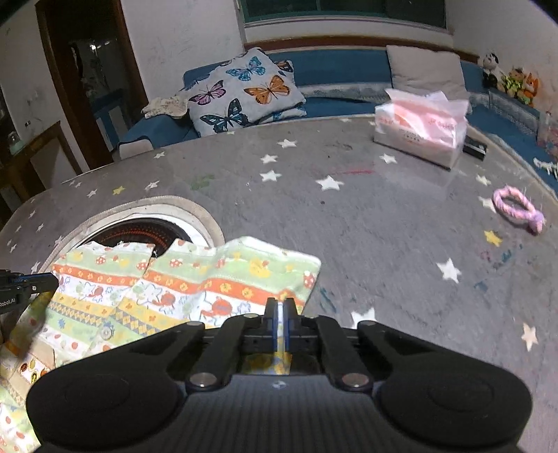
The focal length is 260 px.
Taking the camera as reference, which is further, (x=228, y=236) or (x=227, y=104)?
(x=227, y=104)

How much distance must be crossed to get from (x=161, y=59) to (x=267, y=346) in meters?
2.036

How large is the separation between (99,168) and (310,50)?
148.0 cm

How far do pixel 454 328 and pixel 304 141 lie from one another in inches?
12.39

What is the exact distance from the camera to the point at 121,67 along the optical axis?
257.0 centimetres

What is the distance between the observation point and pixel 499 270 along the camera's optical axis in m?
0.167

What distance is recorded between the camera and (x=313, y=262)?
202mm

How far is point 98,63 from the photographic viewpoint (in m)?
2.346

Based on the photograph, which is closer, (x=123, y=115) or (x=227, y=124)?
(x=227, y=124)

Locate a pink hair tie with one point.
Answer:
(519,208)

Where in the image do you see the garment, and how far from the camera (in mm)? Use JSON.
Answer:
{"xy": [209, 275], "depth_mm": 203}

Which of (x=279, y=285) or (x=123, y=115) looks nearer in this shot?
(x=279, y=285)

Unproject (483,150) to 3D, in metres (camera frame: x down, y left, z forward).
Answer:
(-0.137, -0.309, 0.284)

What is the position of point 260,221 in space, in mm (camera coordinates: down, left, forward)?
(-19, 18, 252)

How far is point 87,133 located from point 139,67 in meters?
0.887

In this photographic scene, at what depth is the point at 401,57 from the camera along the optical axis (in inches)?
48.44

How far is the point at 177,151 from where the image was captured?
1.377ft

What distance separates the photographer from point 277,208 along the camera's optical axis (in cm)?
26.3

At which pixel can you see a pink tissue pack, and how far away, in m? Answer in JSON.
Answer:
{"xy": [422, 129], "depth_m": 0.274}

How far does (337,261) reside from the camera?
0.673 ft
